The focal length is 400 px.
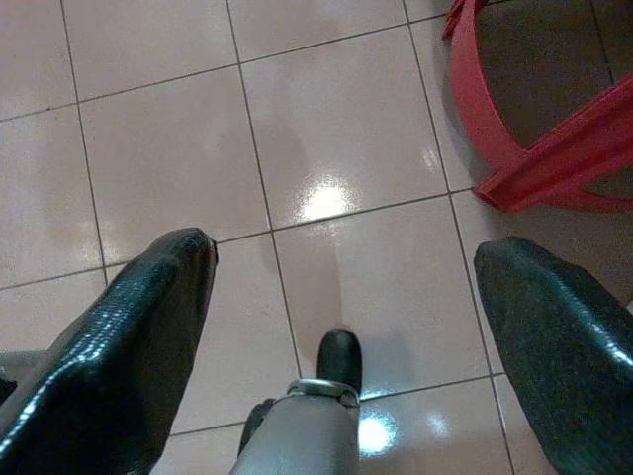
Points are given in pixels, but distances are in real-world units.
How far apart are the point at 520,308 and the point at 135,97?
0.764 meters

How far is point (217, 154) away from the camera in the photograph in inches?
27.14

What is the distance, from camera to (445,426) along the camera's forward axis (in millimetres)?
623

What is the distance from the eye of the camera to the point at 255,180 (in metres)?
0.681

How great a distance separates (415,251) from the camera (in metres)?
0.651

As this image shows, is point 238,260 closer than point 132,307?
No

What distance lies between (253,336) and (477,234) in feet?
1.302

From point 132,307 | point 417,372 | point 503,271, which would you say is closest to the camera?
point 132,307

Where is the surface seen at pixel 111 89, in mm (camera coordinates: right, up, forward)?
(-365, 251, 710)

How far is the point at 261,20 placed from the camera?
704 millimetres

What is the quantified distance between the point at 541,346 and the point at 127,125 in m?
0.761

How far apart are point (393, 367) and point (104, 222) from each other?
540 mm

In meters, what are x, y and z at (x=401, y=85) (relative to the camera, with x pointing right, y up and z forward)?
(0.140, 0.246, 0.679)

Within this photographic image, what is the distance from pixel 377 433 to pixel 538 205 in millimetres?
441

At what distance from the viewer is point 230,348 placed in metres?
0.658

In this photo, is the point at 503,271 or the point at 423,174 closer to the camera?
the point at 503,271

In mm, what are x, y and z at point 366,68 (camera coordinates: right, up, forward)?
(82, 277, 686)

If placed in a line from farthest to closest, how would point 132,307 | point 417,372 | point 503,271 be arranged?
point 417,372 → point 503,271 → point 132,307

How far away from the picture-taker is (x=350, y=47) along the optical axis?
0.691 metres

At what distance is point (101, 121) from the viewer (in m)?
0.707

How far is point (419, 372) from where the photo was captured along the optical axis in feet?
2.077

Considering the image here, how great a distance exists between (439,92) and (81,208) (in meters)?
0.641
